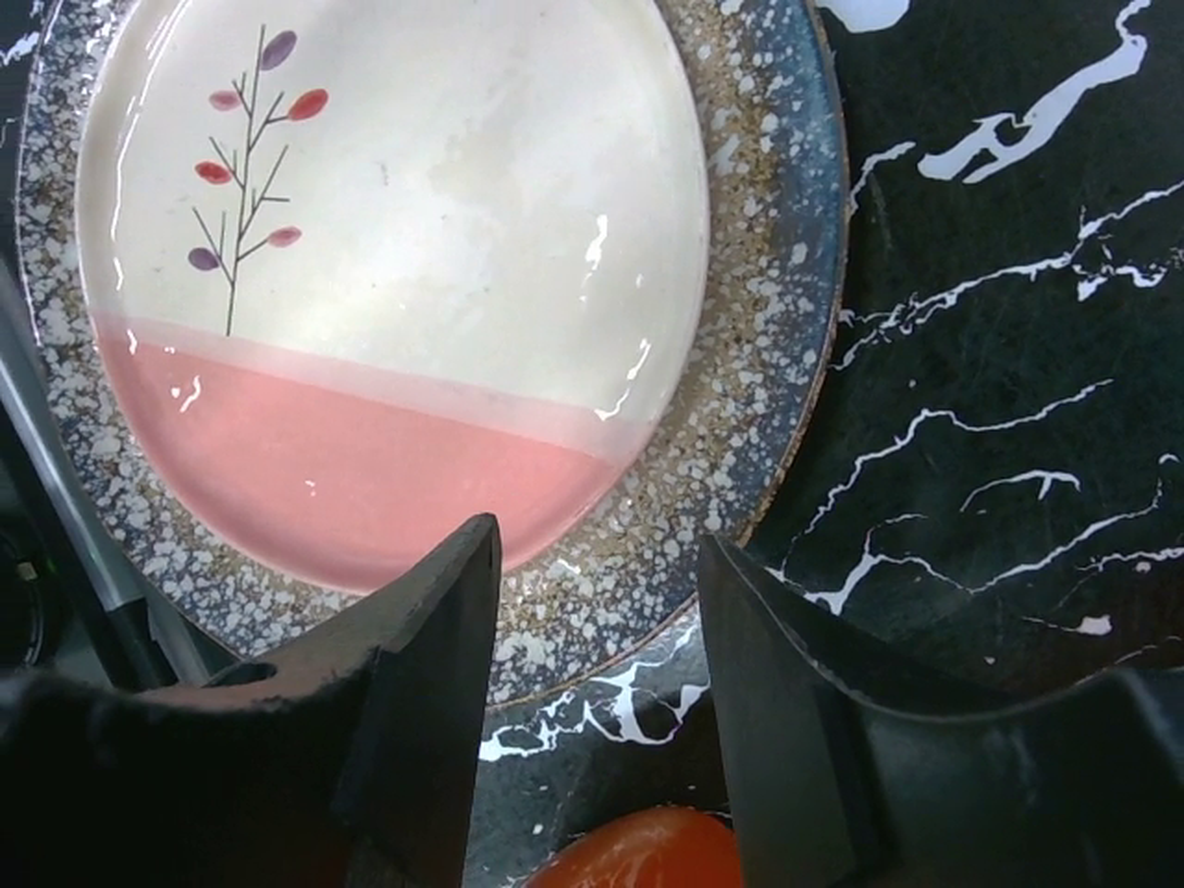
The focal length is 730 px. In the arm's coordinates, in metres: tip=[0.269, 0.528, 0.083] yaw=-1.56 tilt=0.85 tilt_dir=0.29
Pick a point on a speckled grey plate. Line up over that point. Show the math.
Speckled grey plate: pixel (585, 602)
Spot straight below the gripper: (653, 509)
Error right in the image: about -0.020 m
Error up in the image: about -0.028 m
Image right, in the arm's axes = (cos(yaw), sin(yaw)) = (cos(-1.56), sin(-1.56)) = (0.011, -1.000)
Image up, in the arm's axes = (-sin(yaw), cos(yaw)) = (1.000, 0.011)
Move = error right * image right + error up * image up = -0.020 * (0.011, -1.000) + (-0.028) * (1.000, 0.011) = (-0.028, 0.020) m
Target = tip + move = (0.269, 0.528) + (-0.028, 0.020) = (0.241, 0.548) m
Length of the move = sqrt((-0.028)^2 + 0.020^2) = 0.034 m
Lined up already (within 0.02 m)? 0.034 >= 0.02, so no
